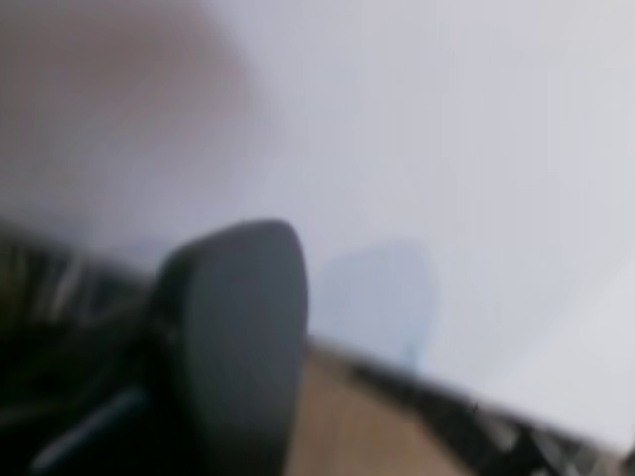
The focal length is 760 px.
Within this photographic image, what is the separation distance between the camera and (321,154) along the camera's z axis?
0.819 feet

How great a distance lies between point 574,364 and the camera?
24.3cm

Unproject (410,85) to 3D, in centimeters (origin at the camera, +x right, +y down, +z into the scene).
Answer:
(3.0, -4.7, 24.0)

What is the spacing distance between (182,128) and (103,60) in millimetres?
29

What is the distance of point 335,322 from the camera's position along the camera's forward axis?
257 millimetres

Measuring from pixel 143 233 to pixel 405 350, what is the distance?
90 mm

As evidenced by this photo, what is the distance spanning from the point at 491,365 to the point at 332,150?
87 millimetres

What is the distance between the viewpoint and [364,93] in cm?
24.4

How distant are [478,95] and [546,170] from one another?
32 mm

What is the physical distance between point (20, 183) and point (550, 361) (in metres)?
0.178

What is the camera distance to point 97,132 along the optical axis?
262mm

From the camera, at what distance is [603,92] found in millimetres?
227

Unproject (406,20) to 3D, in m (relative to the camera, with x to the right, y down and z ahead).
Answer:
(0.028, -0.066, 0.237)

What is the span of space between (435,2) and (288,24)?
0.147ft

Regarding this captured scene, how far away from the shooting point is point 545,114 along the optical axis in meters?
0.232

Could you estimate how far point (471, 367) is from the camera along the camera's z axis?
0.820 ft

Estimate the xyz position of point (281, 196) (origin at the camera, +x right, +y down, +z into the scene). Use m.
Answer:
(-0.010, -0.013, 0.254)

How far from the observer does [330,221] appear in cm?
25.2
